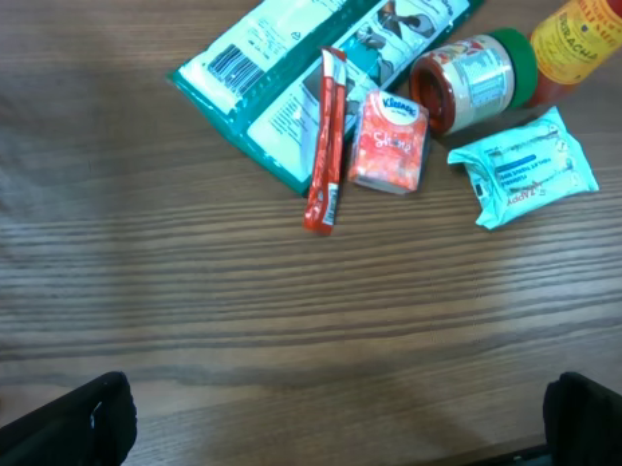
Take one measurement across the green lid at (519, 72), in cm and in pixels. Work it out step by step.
Actual size ≈ 5.9 cm
Edge pixels: (507, 28), (527, 101)
Size in the image = √((527 − 507)² + (101 − 28)²) = 76 px
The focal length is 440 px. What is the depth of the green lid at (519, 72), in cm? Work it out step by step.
Distance = focal length × actual size ÷ size in the image = 440 × 5.9 ÷ 76 = 34.2 cm
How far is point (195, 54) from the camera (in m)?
0.357
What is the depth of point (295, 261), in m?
0.348
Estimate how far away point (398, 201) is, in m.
0.371
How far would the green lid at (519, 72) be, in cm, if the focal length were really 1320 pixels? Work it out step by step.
Distance = focal length × actual size ÷ size in the image = 1320 × 5.9 ÷ 76 = 102.5 cm
